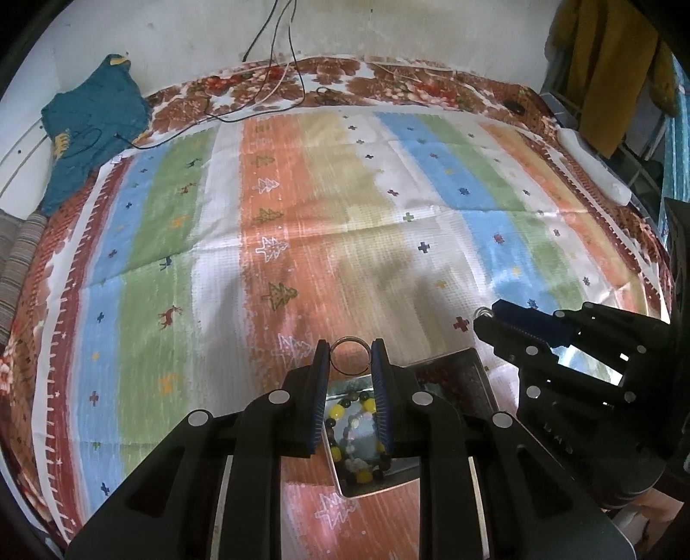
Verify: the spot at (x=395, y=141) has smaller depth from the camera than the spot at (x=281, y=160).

No.

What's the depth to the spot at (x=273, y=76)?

0.621 m.

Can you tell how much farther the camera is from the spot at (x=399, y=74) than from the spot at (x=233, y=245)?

0.363 m.

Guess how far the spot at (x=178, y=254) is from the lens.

0.299 m.

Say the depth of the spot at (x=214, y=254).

0.304 m.

